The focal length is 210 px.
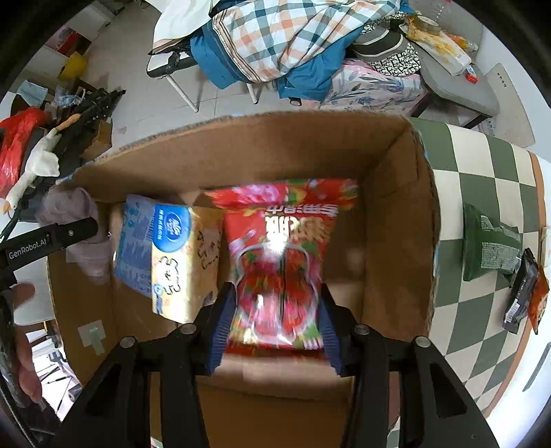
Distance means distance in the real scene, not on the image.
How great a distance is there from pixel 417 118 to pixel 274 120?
0.199 m

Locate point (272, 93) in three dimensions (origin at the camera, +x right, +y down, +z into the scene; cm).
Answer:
(-0.8, -72.1, 92.2)

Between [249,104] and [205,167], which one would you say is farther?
[249,104]

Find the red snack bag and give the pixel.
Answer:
(278, 241)

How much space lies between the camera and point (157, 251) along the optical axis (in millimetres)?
150

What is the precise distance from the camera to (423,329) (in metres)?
0.078

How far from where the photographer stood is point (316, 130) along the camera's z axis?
9.6cm

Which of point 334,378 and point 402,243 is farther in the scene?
point 334,378

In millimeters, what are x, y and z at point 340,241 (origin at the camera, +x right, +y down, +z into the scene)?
(60, 6, 185)

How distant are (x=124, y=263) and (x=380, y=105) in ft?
3.112

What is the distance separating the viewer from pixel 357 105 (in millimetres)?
702

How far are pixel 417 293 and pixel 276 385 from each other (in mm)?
193

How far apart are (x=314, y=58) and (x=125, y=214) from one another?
2.154 feet

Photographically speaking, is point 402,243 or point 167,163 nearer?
point 402,243

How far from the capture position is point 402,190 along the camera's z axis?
0.102 meters

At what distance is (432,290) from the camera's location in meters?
0.076

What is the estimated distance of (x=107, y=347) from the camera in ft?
0.666

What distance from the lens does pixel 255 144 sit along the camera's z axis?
0.114 m
